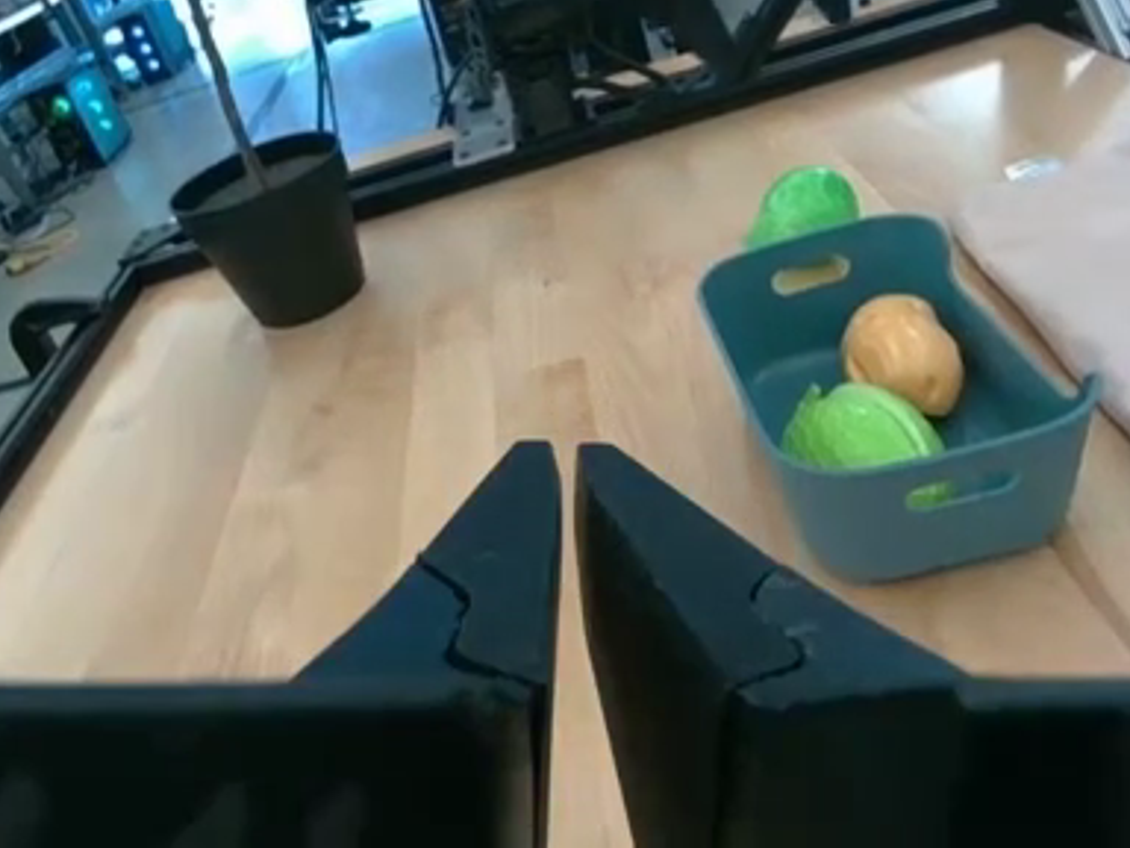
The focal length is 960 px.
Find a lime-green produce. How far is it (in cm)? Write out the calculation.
Position in the image: (801, 204)
Edge pixels: (756, 214), (852, 187)
Span in the image = sqrt((852 - 756)**2 + (214 - 187)**2) = 100 px
Real span ~ 4.9 cm
Distance from the camera = focal length * real span / span in the image = 960 * 4.9 / 100 = 47.0 cm
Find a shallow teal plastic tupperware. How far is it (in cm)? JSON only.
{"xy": [878, 537], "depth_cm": 30.8}
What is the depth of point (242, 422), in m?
0.557
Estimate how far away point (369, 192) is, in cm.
78.0
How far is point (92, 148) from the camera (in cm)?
497.8
